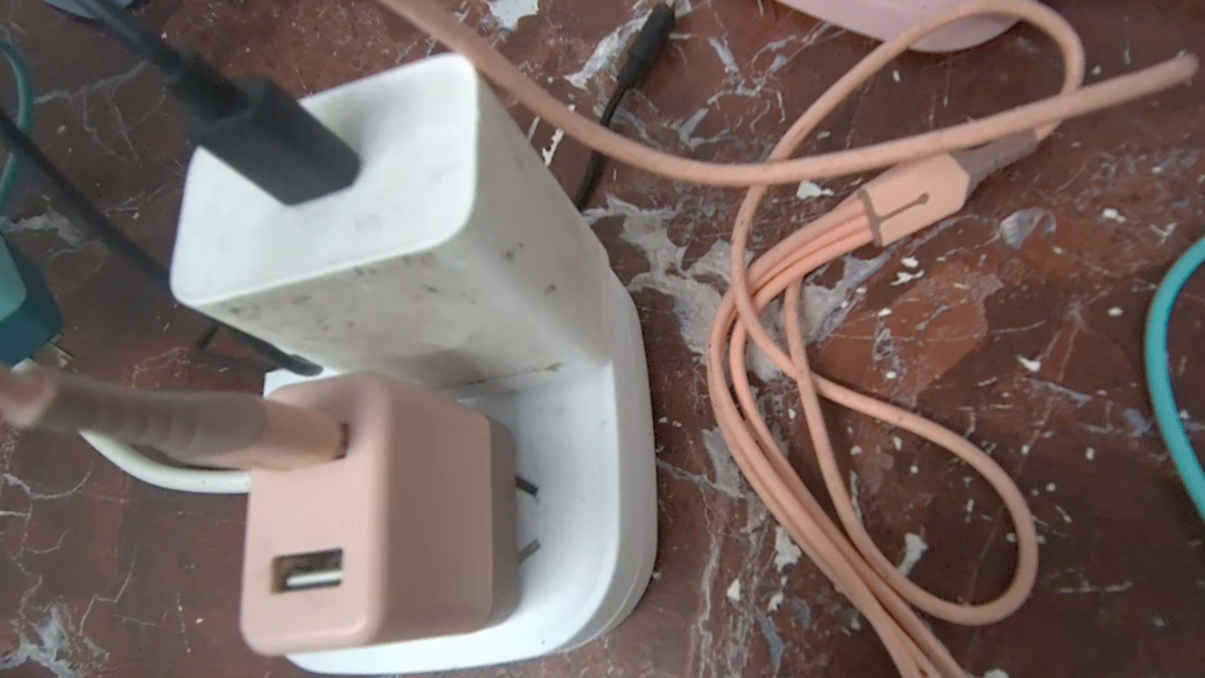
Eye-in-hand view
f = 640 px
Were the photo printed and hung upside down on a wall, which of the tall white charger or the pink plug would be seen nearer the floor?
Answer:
the tall white charger
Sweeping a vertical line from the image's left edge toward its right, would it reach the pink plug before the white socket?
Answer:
yes
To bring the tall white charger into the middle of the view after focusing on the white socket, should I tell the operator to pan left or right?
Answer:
left
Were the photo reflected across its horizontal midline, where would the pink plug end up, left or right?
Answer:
left
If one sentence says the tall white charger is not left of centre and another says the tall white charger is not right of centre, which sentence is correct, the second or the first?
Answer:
the second
